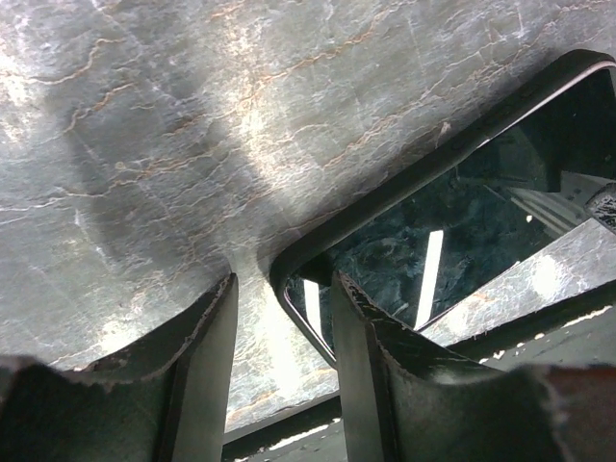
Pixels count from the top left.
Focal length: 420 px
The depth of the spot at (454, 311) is 21.5 centimeters.
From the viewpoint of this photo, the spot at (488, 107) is 16.1 centimeters away.
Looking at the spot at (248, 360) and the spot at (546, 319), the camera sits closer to the spot at (248, 360).
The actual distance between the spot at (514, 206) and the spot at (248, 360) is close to 12.7 centimeters.
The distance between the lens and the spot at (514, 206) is 17.4 centimeters.
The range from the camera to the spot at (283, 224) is 14.8 centimeters.
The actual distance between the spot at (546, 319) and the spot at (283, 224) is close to 19.8 centimeters.
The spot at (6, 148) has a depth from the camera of 10.2 centimeters.
